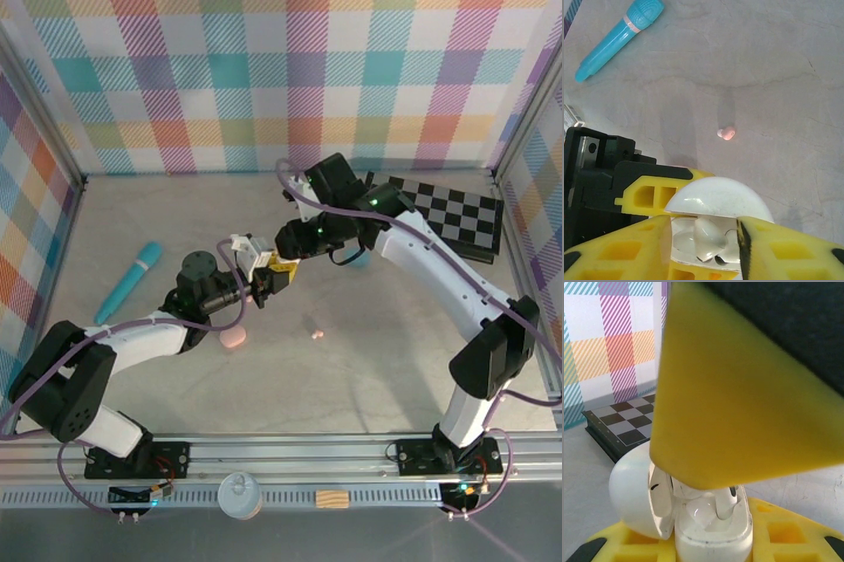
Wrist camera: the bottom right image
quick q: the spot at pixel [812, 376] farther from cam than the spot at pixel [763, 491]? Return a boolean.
false
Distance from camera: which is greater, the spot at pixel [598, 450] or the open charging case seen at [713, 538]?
the spot at pixel [598, 450]
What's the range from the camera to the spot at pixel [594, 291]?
51.6 cm
